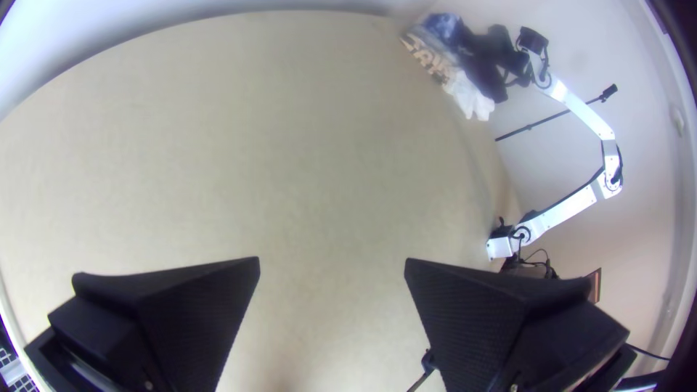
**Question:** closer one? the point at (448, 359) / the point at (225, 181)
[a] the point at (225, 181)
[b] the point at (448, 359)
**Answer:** [b] the point at (448, 359)

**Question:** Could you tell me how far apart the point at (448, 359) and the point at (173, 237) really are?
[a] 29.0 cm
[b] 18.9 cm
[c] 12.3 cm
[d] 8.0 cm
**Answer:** [a] 29.0 cm

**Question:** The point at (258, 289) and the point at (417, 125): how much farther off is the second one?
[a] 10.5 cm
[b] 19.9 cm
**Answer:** [b] 19.9 cm

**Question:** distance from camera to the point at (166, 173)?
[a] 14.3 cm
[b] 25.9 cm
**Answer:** [b] 25.9 cm

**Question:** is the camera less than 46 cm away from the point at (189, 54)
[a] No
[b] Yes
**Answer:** [b] Yes

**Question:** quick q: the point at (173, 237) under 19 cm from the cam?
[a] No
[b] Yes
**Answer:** [a] No

